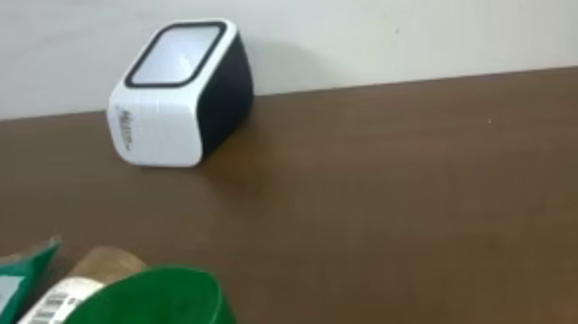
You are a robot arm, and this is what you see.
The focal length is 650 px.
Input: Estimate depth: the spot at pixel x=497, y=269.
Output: 36.1 centimeters
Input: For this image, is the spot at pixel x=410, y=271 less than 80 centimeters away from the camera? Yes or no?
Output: Yes
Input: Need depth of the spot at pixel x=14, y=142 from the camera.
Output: 70.8 centimeters
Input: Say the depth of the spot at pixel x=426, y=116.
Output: 55.2 centimeters
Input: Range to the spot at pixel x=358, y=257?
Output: 40.5 centimeters
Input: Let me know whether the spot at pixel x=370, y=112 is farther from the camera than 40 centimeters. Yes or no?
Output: Yes
